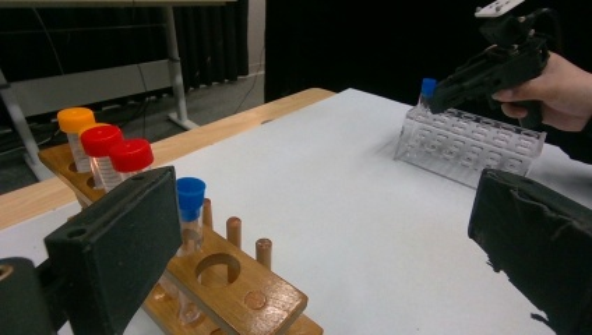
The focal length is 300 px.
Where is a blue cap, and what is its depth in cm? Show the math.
Location: (190, 184)
Edges: (190, 177), (190, 221)
Span in pixels = 221 - 177 = 44 px
True span ≈ 2.3 cm
Distance from the camera = focal length × true span / span in pixels = 300 × 2.3 / 44 = 15.7 cm
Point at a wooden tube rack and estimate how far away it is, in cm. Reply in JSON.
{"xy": [249, 303], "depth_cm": 14.0}
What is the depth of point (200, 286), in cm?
14.5
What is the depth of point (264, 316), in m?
0.136
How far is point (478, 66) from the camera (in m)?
0.381
